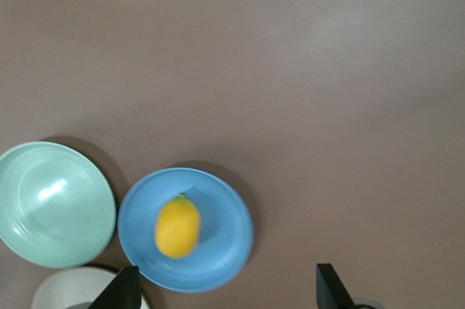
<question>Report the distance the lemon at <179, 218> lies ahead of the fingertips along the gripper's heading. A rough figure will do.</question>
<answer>Roughly 23cm ahead of the tips.</answer>
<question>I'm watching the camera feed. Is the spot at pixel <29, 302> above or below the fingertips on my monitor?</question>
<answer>In the image, the spot at pixel <29, 302> is below the fingertips.</answer>
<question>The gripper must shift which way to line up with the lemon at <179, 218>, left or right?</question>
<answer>Left, no doubt.</answer>
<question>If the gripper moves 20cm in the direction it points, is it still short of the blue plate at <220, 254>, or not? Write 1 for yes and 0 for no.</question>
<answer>1</answer>
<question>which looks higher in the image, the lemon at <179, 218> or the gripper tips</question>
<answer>In the image, the lemon at <179, 218> appears higher than the gripper tips.</answer>
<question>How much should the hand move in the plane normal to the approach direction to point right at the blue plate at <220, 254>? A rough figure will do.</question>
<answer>It's 3cm left and 12cm down in the gripper's frame.</answer>
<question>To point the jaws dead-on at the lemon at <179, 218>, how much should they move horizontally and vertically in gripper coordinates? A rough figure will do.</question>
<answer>To line the gripper up with the lemon at <179, 218> in its own frame, it should move 8cm left and 5cm down.</answer>
